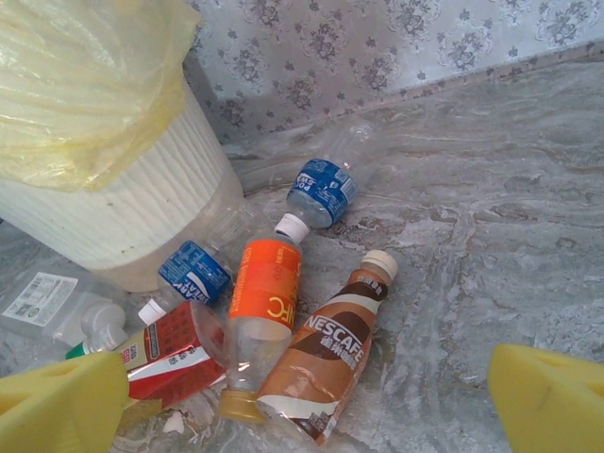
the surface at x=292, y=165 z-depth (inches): 19.9
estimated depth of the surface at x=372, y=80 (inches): 20.6
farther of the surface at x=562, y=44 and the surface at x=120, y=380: surface at x=562, y=44
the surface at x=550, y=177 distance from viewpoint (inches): 14.0
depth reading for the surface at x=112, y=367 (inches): 3.5
